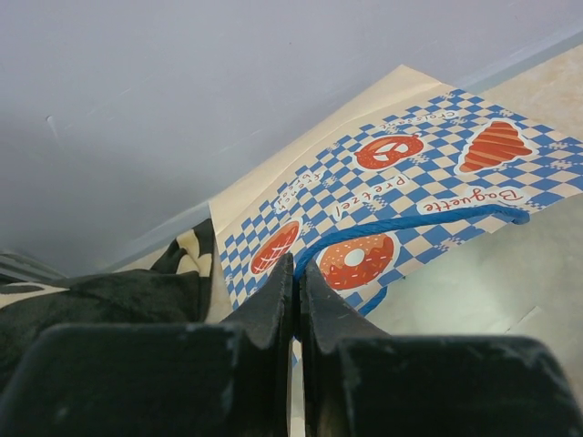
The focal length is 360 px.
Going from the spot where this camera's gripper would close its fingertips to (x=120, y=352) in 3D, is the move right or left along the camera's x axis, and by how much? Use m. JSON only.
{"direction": "left", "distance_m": 0.017}

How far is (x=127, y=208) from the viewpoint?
55.5cm

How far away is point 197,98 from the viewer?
44.5cm

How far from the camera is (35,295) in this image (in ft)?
1.309

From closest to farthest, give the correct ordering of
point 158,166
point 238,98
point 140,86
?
point 140,86, point 238,98, point 158,166

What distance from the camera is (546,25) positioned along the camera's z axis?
1.615 feet

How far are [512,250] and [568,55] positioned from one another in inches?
12.19

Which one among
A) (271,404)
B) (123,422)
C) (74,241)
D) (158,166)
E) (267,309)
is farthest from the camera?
(74,241)

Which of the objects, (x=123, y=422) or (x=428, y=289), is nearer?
(x=123, y=422)

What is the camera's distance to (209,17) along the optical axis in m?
0.376

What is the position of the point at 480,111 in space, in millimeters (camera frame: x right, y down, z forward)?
(147, -86, 282)

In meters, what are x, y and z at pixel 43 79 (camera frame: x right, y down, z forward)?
(-0.270, -0.149, 0.375)

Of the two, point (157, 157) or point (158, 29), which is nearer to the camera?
point (158, 29)

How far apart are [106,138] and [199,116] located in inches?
4.78

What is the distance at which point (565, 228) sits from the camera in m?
0.402

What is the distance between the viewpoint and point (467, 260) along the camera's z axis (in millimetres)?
423

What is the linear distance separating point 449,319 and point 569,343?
113 millimetres

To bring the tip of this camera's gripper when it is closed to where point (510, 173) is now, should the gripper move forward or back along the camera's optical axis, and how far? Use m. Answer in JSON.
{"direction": "forward", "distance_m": 0.072}

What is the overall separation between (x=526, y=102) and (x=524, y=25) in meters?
0.106

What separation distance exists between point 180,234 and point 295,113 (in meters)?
0.276

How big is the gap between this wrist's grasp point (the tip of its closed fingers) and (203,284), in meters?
0.393

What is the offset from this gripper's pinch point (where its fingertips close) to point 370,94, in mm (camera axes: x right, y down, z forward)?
(78, -153, 230)

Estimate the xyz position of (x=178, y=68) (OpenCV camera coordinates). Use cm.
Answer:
(-13.6, -17.5, 41.0)

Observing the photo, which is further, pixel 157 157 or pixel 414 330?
pixel 157 157

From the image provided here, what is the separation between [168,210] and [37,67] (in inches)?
10.52

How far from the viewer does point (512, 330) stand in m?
0.376

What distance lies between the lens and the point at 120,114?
0.434m
